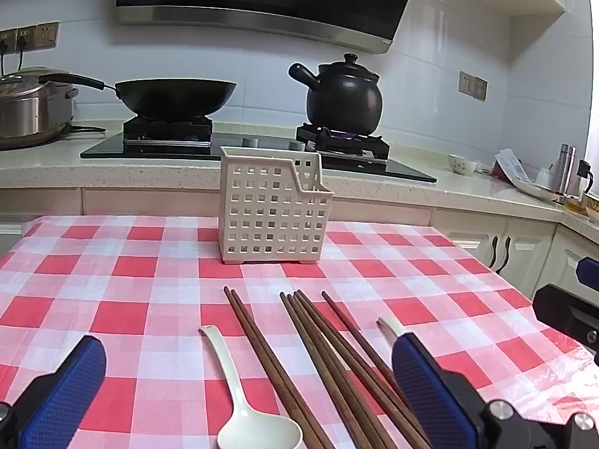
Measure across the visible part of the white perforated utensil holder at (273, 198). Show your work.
True size ≈ 14.5 cm
Edges: (221, 204), (330, 208)
Apparent size = √((330 - 221)² + (208 - 204)²) = 109 px
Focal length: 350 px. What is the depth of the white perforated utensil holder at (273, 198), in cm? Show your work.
Depth = focal length · true size / apparent size = 350 · 14.5 / 109 = 46.6 cm
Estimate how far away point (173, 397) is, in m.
0.248
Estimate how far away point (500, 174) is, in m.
1.124
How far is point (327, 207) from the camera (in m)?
0.455
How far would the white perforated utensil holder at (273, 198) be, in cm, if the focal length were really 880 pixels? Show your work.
Depth = focal length · true size / apparent size = 880 · 14.5 / 109 = 117.1 cm
